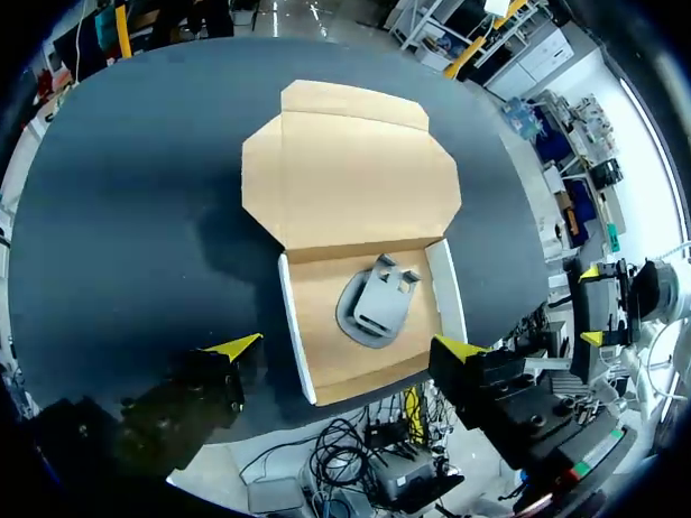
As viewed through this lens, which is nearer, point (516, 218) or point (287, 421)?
point (287, 421)

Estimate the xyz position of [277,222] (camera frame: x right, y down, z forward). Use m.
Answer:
(-0.059, -0.031, 0.198)

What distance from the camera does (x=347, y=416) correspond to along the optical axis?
82.7 centimetres

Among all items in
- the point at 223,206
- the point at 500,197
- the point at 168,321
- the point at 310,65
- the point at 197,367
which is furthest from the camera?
the point at 500,197

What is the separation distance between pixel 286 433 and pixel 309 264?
2.820 feet

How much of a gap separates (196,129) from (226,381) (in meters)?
0.31

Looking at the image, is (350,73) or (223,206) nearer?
(223,206)

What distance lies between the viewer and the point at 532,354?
1197 mm

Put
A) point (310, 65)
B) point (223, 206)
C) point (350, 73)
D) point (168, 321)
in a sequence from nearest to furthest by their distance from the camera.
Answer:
1. point (168, 321)
2. point (223, 206)
3. point (310, 65)
4. point (350, 73)

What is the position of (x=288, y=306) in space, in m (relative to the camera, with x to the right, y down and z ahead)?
(-0.049, 0.041, 0.197)

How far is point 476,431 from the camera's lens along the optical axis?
115.6 centimetres

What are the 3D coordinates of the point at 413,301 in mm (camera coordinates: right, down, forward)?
(84, 52, 283)

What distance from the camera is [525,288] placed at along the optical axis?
39.6 cm

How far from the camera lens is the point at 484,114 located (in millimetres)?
529

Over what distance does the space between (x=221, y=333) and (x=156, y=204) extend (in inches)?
6.46

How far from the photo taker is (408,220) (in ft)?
0.83

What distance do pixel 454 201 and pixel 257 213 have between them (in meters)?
0.24

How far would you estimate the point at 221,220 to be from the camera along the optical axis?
228 millimetres

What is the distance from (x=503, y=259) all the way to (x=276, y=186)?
0.41 m

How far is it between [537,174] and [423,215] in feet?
11.95

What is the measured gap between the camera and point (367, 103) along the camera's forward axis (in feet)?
0.73

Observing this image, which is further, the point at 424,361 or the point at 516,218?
the point at 516,218

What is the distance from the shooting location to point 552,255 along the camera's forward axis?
147.9 cm
